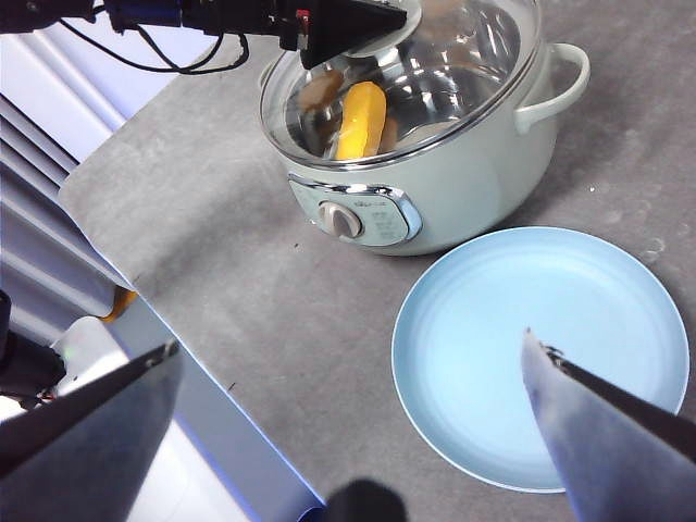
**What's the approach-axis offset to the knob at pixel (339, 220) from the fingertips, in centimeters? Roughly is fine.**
27 centimeters

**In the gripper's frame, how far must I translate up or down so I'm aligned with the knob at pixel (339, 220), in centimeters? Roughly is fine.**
down by 4 centimeters

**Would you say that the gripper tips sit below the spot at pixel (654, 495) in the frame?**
no

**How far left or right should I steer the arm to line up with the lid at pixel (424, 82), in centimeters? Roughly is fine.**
right by 7 centimeters

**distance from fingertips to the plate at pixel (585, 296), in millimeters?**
298 millimeters

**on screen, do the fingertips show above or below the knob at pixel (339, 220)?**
below

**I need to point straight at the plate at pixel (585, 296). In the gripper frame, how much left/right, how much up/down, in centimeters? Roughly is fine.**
right by 17 centimeters, then down by 9 centimeters

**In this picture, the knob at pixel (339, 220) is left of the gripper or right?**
left

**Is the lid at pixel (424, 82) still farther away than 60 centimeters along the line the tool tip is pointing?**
no

